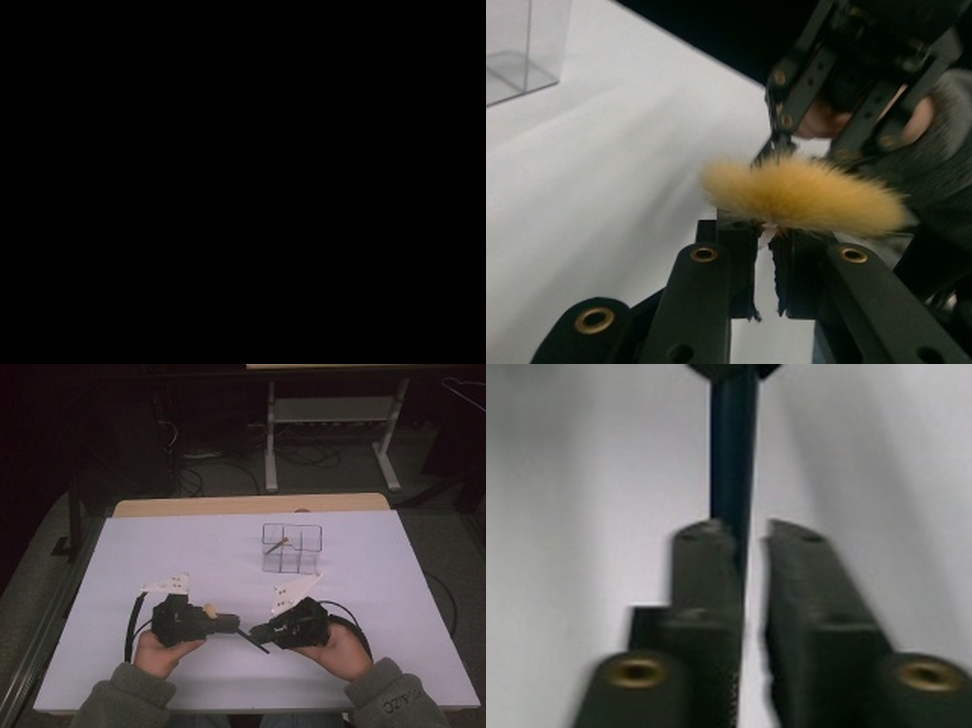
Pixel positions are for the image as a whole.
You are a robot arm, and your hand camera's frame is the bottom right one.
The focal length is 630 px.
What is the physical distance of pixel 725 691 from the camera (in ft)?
0.266

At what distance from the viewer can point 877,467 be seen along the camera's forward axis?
0.241 meters

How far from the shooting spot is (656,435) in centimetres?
25.1

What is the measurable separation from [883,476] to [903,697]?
181 mm

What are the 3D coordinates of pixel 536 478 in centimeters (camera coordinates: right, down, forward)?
(-7.5, -2.6, 24.0)

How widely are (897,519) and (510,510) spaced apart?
0.466 feet

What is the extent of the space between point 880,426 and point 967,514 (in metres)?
0.048

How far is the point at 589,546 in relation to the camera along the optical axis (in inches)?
8.85

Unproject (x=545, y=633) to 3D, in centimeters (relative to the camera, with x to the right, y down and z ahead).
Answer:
(-6.1, 2.9, 20.8)

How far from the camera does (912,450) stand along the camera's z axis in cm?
24.5

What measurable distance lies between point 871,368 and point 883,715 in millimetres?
223

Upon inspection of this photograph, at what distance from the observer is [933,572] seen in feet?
0.719

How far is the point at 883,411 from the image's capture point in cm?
25.5

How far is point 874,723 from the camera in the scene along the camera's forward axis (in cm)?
7.1

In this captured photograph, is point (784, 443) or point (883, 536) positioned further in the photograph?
point (784, 443)

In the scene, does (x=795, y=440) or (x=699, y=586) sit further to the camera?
(x=795, y=440)

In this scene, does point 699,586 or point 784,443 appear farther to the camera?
point 784,443
